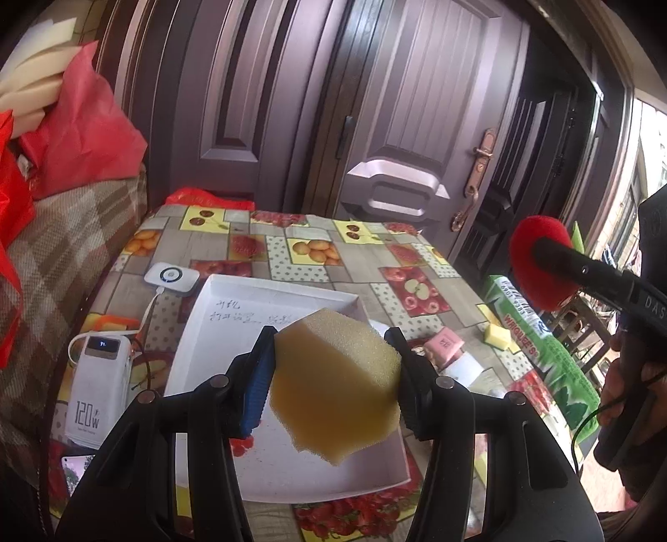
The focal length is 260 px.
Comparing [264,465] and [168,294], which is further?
[168,294]

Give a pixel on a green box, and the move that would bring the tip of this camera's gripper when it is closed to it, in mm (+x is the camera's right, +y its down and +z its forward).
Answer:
[542,346], offset (622, 181, 406)

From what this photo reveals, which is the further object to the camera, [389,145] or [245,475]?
[389,145]

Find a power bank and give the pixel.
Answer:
(100, 388)

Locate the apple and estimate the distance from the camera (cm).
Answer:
(538, 259), 12.1 cm

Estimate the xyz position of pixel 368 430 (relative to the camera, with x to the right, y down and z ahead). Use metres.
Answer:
(0.015, 0.060, 0.084)

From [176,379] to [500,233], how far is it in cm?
208.0

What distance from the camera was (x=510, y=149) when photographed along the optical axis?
1.411m

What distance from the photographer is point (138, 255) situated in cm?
40.4

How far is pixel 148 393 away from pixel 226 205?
88.1 cm

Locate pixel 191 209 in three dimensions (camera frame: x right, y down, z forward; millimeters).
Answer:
(-360, -165, 584)

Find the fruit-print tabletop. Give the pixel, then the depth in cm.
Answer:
[417,259], 67.1 cm

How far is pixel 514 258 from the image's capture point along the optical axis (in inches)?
5.42

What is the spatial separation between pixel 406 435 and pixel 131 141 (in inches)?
30.10

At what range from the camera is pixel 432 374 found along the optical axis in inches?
3.19

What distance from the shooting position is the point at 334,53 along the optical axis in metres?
0.570

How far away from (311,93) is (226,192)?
0.465 m

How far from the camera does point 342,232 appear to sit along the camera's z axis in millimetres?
700

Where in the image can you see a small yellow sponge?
[497, 336]

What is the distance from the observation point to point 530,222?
130 mm

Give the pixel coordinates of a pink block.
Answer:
[444, 344]

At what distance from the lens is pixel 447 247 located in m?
1.237

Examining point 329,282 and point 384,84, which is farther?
point 384,84
